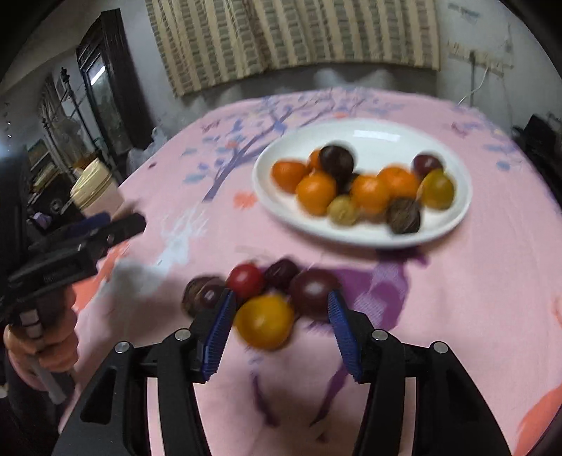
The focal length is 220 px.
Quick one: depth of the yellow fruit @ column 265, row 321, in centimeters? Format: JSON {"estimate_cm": 12.8}
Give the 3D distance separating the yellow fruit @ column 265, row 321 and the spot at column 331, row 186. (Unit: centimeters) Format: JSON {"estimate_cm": 13.0}
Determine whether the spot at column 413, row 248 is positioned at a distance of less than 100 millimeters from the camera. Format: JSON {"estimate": false}
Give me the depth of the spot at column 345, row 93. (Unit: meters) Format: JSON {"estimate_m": 0.468}
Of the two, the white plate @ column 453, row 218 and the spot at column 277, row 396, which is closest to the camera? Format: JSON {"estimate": "spot at column 277, row 396"}
